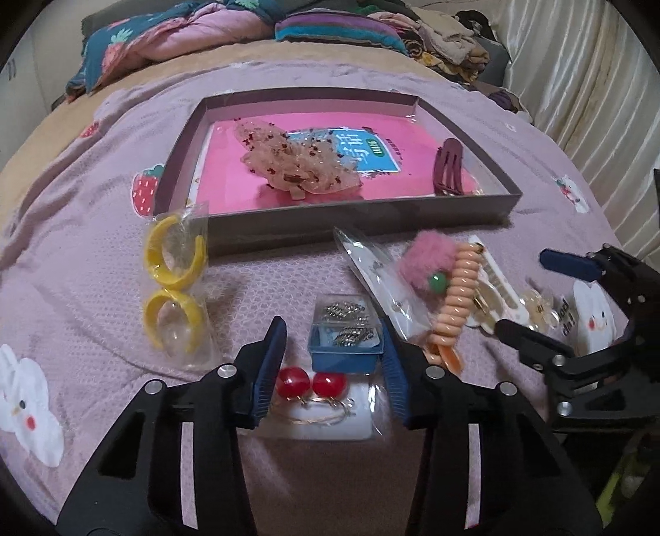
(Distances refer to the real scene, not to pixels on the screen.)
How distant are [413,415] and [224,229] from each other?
0.13 meters

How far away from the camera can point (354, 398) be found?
11.7cm

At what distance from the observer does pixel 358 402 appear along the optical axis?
116 mm

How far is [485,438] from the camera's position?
2.16 inches

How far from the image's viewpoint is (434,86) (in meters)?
0.47

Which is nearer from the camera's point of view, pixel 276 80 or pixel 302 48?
pixel 276 80

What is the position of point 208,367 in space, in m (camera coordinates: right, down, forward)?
(-0.065, 0.056, 0.117)

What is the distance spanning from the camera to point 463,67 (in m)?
1.18

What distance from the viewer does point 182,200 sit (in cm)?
17.6

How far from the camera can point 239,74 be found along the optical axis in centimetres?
37.7

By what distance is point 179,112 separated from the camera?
0.27m

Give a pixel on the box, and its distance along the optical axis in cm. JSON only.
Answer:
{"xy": [363, 224], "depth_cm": 16.5}

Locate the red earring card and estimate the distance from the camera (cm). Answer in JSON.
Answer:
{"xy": [326, 406], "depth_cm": 11.2}

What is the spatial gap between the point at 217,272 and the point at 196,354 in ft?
0.18

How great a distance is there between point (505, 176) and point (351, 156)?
0.535ft

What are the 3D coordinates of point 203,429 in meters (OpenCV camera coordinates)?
(-0.034, 0.044, 0.050)

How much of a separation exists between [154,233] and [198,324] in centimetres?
5.2

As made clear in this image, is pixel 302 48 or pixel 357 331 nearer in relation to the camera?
pixel 357 331
